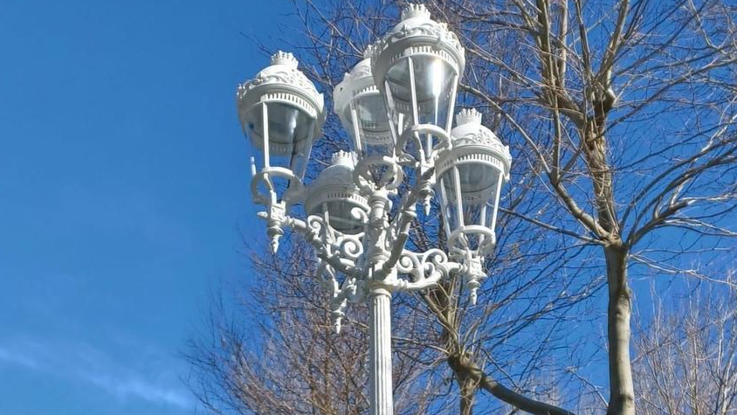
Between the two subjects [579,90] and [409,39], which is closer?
[409,39]

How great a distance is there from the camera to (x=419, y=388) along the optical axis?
11878mm

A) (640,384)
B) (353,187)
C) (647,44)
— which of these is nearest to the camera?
(353,187)

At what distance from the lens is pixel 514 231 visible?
10762mm

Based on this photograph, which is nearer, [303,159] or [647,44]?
[303,159]

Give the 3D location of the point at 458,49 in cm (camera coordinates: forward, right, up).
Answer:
(461, 47, 83)

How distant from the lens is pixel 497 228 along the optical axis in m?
10.7

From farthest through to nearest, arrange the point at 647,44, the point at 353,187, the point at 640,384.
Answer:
the point at 640,384, the point at 647,44, the point at 353,187

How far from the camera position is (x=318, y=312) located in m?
12.4

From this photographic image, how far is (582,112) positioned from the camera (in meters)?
7.61

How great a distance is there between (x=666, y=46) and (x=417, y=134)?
148 inches

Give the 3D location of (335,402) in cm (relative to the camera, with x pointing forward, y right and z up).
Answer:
(1179, -44, -259)

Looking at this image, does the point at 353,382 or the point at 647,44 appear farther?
the point at 353,382

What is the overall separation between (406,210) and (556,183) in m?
3.80

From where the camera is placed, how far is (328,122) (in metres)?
11.4

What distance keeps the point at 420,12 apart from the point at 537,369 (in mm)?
6244

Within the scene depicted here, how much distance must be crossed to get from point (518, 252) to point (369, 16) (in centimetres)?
328

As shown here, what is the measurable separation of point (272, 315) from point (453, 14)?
235 inches

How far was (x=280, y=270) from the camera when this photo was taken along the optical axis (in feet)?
41.6

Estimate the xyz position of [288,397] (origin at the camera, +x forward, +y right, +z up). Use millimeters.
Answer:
(12313, -1111, -2647)

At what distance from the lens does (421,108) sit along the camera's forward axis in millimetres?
4567

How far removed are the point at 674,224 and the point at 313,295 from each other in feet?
19.3

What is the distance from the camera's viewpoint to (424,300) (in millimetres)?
10030
